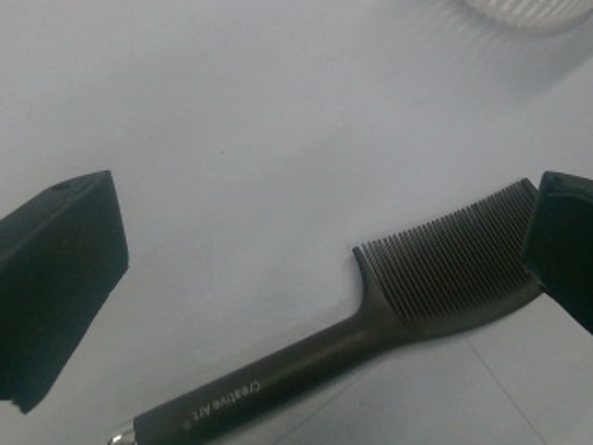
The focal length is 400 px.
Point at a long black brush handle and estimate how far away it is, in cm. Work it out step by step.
Pixel: (199, 416)
Edges: (250, 363), (271, 409)
Span in pixels = √((271 - 250)² + (409 - 363)²) = 51 px
True span ≈ 1.9 cm
Distance from the camera = focal length × true span / span in pixels = 400 × 1.9 / 51 = 14.9 cm
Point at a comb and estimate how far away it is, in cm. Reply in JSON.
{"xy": [447, 280], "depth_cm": 17.8}
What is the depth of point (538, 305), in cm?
18.6
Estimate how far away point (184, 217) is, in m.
0.18
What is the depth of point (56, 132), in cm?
18.2
